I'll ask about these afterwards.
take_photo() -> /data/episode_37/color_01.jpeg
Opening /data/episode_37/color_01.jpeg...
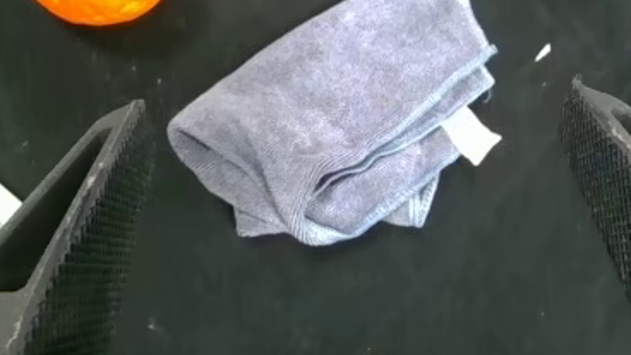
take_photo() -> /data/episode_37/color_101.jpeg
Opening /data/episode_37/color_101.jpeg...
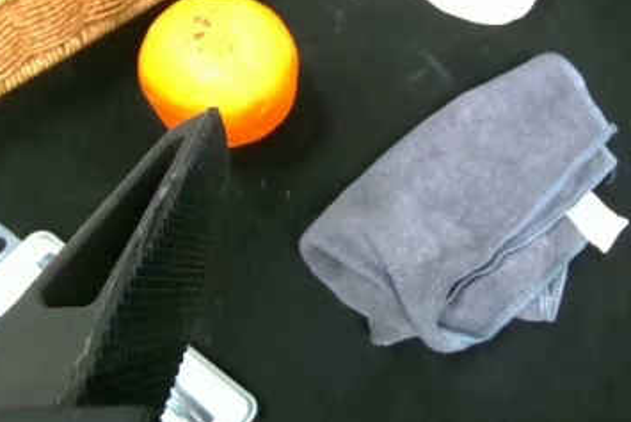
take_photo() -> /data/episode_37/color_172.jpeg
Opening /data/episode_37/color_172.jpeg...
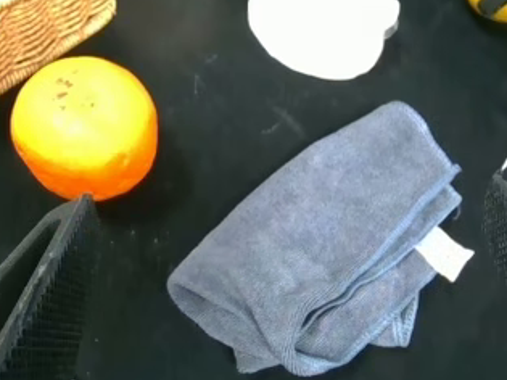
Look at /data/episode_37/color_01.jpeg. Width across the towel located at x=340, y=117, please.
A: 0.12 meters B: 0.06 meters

A

